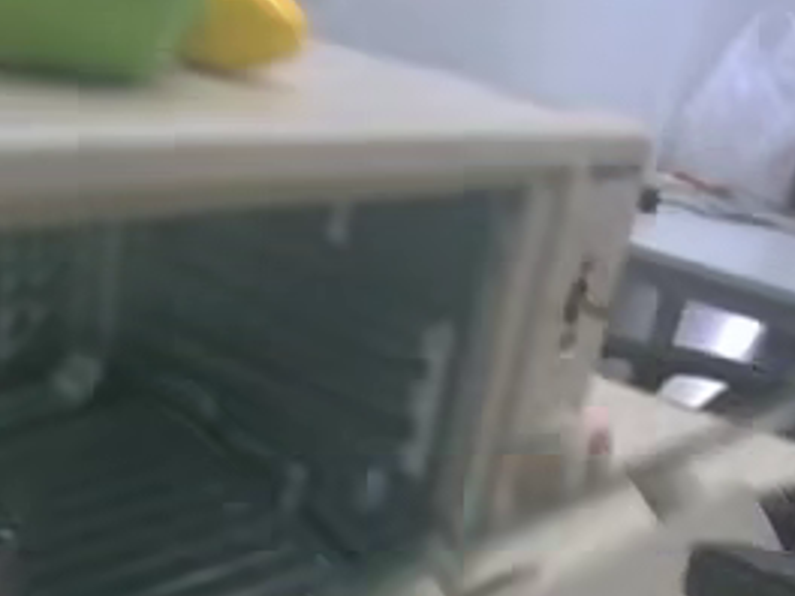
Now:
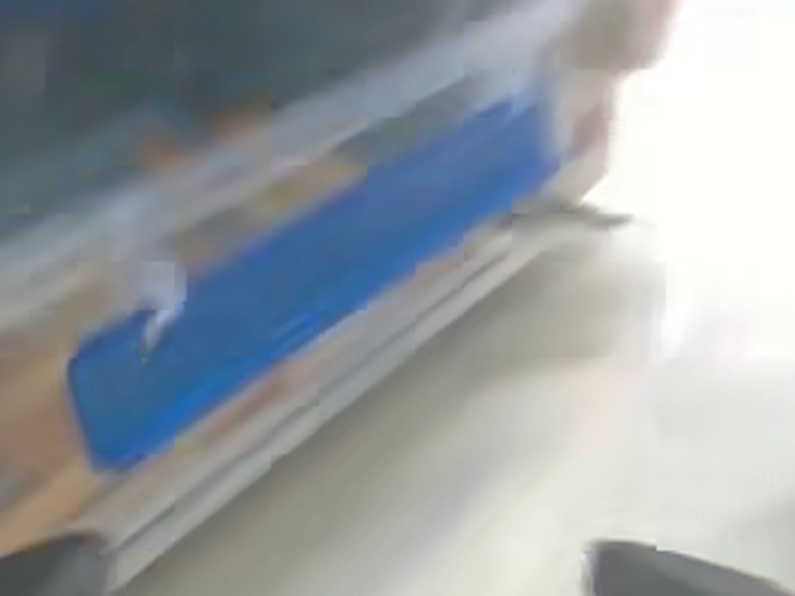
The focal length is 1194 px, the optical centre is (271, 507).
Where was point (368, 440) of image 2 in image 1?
out of view
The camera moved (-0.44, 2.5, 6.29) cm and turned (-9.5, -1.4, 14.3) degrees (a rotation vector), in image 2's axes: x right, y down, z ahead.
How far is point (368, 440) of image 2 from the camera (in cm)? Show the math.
In image 1: out of view, so can't triangulate
Depth ≈ 29.3 cm
